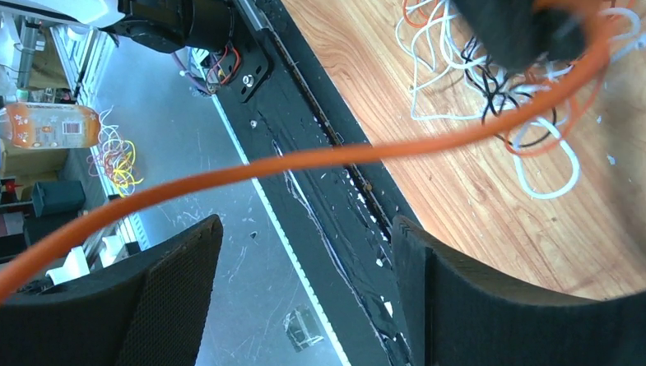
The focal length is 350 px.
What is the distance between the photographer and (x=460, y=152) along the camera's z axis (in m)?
0.28

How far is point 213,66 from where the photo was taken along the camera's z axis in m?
0.46

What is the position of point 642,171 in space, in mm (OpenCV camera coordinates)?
(192, -7, 212)

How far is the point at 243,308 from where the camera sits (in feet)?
1.61

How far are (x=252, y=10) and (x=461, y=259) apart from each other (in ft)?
1.36

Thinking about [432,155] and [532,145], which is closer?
[532,145]

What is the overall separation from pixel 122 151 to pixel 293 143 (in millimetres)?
447

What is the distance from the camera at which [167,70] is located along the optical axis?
1.816 ft

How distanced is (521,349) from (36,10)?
40.8cm

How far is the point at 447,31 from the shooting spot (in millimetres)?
276

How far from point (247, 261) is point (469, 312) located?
42.7 cm

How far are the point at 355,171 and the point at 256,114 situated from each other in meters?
0.15

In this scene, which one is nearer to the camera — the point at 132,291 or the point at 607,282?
the point at 132,291

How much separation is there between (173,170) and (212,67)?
7.68 inches

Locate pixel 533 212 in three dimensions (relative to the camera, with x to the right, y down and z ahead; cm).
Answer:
(15.0, 2.1, 25.1)

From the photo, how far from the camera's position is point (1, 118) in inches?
24.58

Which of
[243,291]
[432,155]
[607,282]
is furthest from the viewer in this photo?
[243,291]

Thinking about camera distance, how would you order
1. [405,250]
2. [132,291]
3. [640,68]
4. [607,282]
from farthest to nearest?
[607,282], [640,68], [405,250], [132,291]

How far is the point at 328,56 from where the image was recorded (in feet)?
1.16

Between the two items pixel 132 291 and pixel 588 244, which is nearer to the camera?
pixel 132 291

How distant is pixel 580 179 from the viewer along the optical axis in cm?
23.1

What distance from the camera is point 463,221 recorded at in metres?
0.28

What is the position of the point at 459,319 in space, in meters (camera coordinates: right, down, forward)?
(0.030, 0.029, 0.077)
